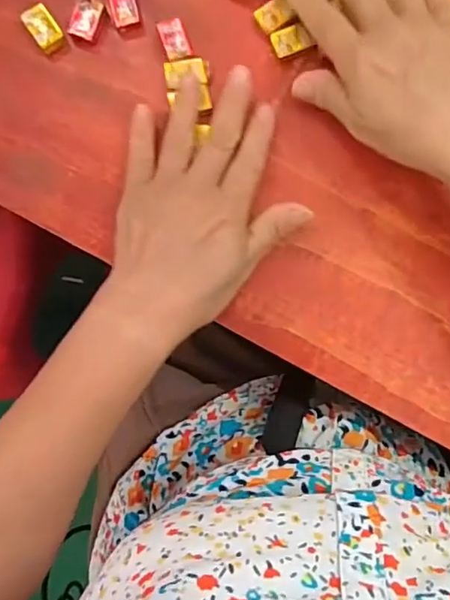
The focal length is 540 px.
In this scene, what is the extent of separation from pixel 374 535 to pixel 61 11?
35.8cm

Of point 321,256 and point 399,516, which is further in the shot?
point 321,256

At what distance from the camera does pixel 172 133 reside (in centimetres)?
33.5

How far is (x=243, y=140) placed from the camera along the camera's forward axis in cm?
33.4

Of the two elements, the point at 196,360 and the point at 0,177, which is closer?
the point at 0,177

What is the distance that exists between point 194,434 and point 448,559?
21.4 cm

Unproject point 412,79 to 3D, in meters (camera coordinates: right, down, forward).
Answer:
(0.099, -0.114, 0.272)

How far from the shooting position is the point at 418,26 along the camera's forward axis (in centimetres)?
29.4

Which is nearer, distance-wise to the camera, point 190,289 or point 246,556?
point 246,556

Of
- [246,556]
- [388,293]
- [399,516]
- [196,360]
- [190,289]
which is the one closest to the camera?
[246,556]

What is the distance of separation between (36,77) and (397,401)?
1.022 feet

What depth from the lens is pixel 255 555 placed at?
23.3 cm

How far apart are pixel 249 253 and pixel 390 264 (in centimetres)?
9.4

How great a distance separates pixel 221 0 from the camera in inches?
13.92

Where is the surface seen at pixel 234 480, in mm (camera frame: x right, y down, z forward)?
(7, 106, 311)

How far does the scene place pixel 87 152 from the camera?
36.1 cm

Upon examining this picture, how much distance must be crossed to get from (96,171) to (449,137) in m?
0.218

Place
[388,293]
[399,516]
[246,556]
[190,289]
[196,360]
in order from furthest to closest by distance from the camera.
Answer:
[196,360] → [388,293] → [190,289] → [399,516] → [246,556]

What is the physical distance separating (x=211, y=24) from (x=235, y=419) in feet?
0.895

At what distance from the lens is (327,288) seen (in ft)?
1.115

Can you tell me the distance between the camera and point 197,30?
35.3 cm

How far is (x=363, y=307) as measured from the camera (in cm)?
33.7

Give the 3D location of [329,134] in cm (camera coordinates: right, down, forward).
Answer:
(7.0, -10.7, 34.5)
